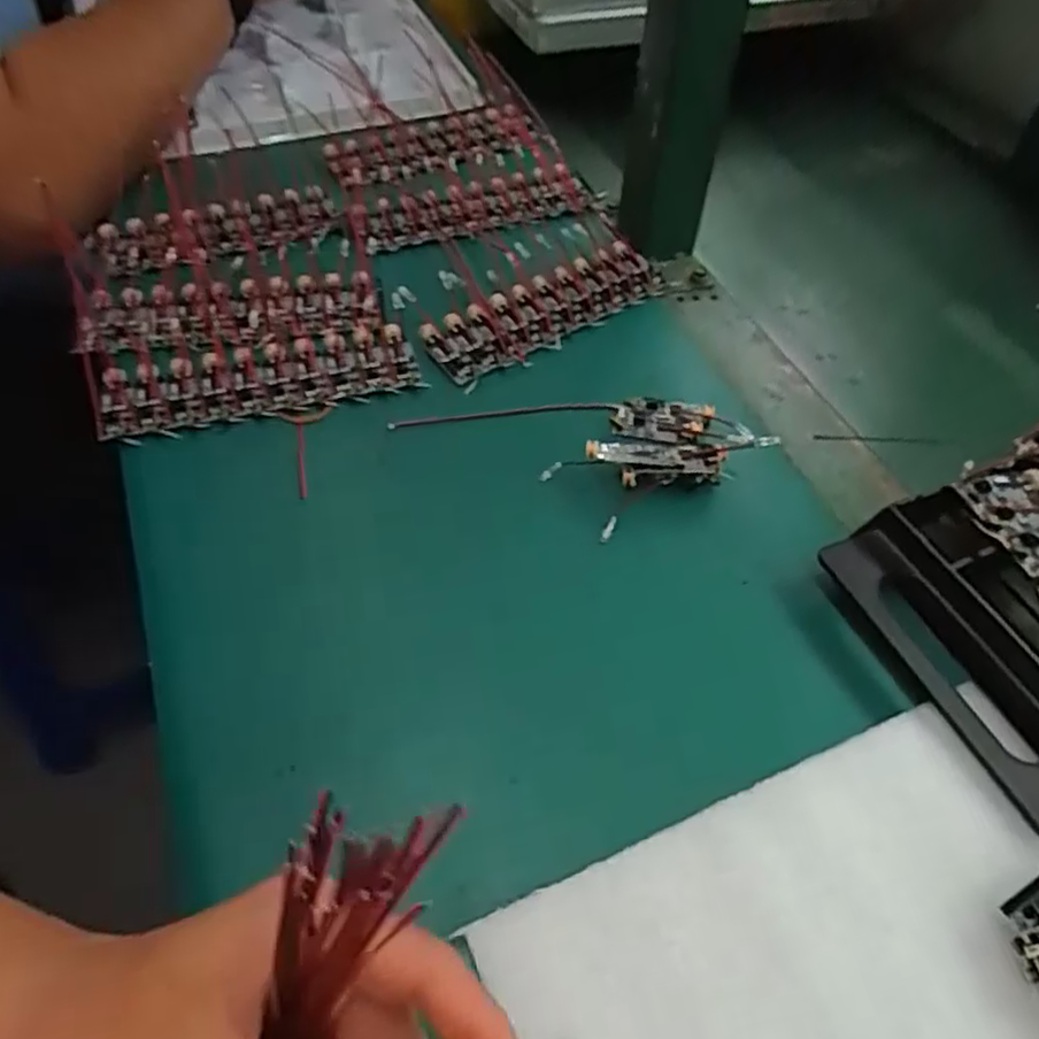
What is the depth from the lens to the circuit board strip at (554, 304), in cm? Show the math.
Edges: (431, 360), (649, 263)
True size across the view ≈ 13.9 cm
Size in pixels = √((649 - 431)² + (360 - 263)²) = 239 px
Focal length ≈ 780 px
Depth = focal length · true size / size in pixels = 780 · 13.9 / 239 = 45.4 cm
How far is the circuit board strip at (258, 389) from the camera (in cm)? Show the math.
Edges: (96, 401), (418, 363)
True size across the view ≈ 16.9 cm
Size in pixels = √((418 - 96)² + (401 - 363)²) = 324 px
Depth = focal length · true size / size in pixels = 780 · 16.9 / 324 = 40.7 cm
